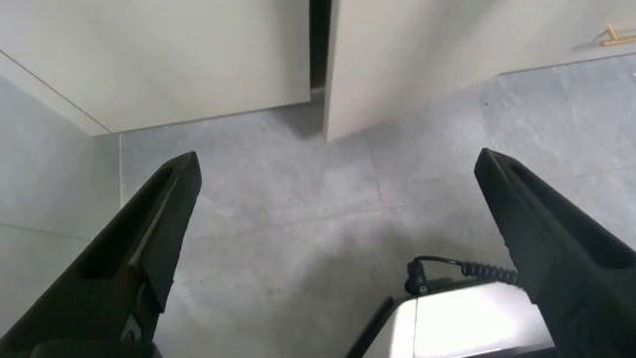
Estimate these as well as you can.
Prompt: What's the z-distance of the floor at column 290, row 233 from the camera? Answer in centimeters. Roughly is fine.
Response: The camera sees the floor at column 290, row 233 at a depth of 82 centimetres.

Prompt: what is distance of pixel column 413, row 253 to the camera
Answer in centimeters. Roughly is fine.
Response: The camera sees pixel column 413, row 253 at a depth of 81 centimetres.

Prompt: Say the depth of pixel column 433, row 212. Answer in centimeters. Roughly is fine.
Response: The depth at pixel column 433, row 212 is 83 centimetres.

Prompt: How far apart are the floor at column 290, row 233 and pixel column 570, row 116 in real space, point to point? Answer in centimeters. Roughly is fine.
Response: The actual distance between the floor at column 290, row 233 and pixel column 570, row 116 is close to 75 centimetres.

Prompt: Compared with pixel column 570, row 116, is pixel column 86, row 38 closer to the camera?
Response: yes

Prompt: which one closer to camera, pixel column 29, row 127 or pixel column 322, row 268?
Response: Between pixel column 29, row 127 and pixel column 322, row 268, the one that comes first in depth is pixel column 29, row 127.

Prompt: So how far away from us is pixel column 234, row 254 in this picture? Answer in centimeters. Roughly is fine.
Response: The depth of pixel column 234, row 254 is 81 centimetres.

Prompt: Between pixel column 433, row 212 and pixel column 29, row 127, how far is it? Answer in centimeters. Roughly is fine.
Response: In the real scene, pixel column 29, row 127 and pixel column 433, row 212 are separated by 77 centimetres, point to point.

